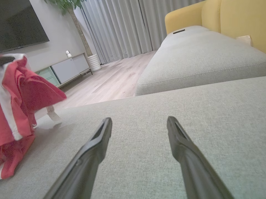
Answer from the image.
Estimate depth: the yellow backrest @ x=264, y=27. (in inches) Approx. 21.6 inches
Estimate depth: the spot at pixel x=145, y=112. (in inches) Approx. 11.8 inches
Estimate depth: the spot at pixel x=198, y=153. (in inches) Approx. 2.6 inches
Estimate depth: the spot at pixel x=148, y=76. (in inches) Approx. 25.3 inches
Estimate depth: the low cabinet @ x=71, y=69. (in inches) Approx. 103.3 inches
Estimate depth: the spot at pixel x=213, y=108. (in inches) Approx. 9.3 inches
